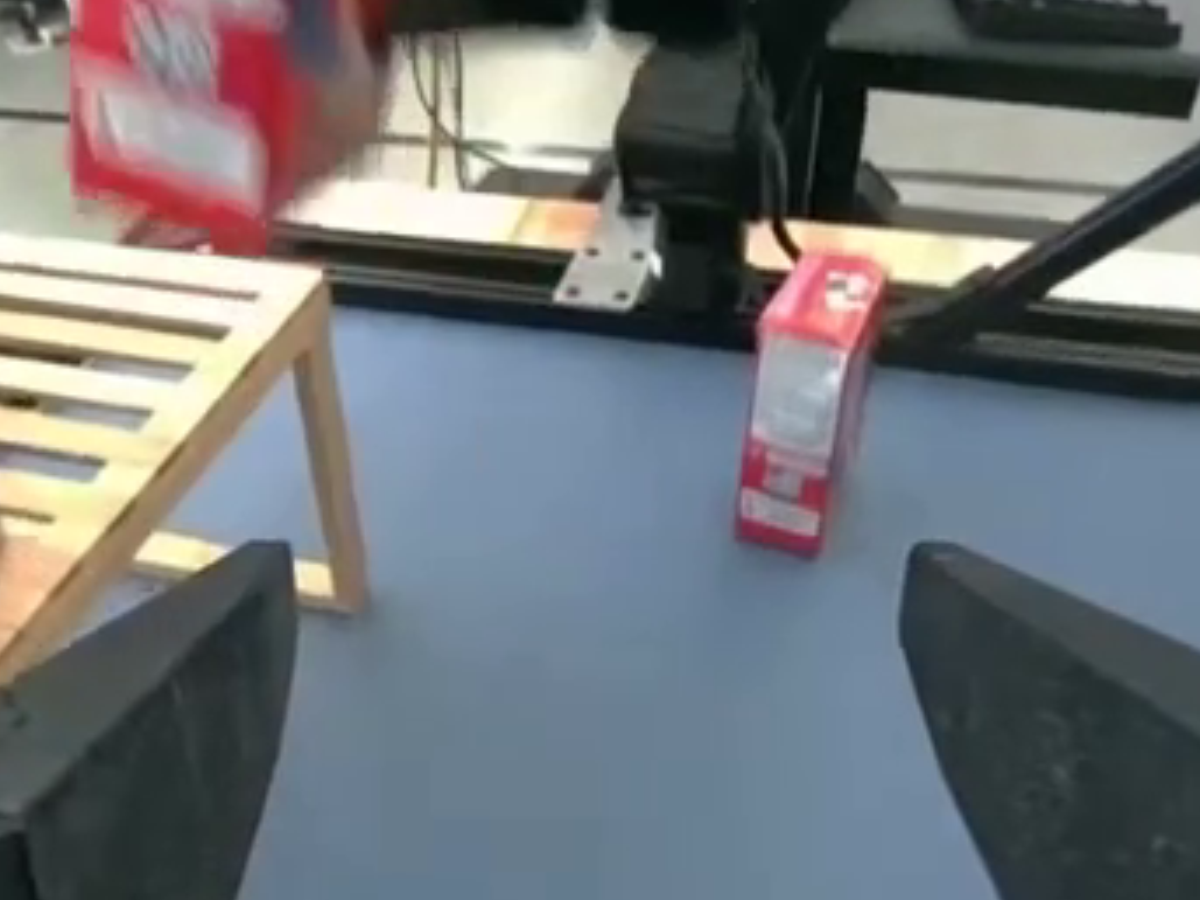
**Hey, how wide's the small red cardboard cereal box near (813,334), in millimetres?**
46 millimetres.

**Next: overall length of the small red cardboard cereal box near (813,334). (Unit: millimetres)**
136 millimetres.

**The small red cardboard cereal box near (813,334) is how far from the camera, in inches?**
18.5 inches.

